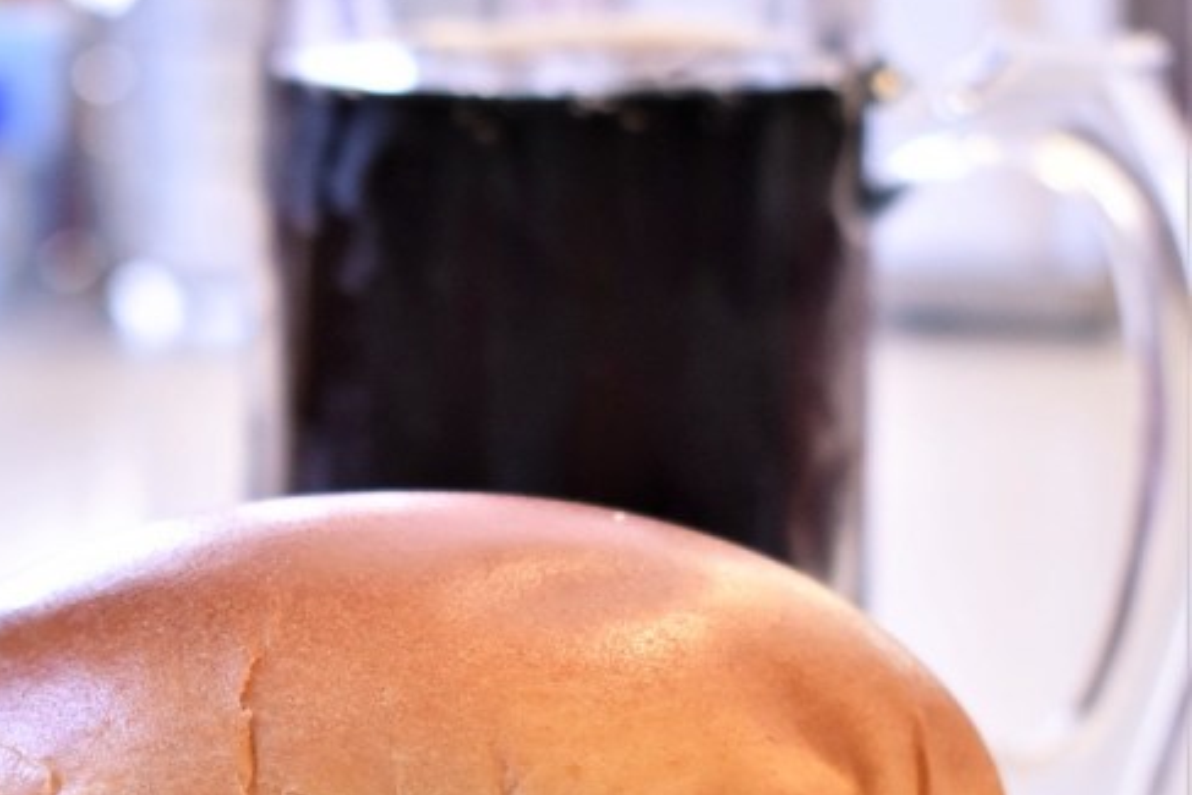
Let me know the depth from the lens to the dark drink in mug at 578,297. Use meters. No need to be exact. around 0.58 m
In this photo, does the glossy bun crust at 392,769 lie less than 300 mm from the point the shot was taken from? no
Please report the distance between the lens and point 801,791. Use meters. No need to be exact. around 0.43 m
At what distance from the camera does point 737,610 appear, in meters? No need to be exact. around 0.44 m
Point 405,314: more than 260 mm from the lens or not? yes
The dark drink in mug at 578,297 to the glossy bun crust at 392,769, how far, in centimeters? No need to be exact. around 18 cm
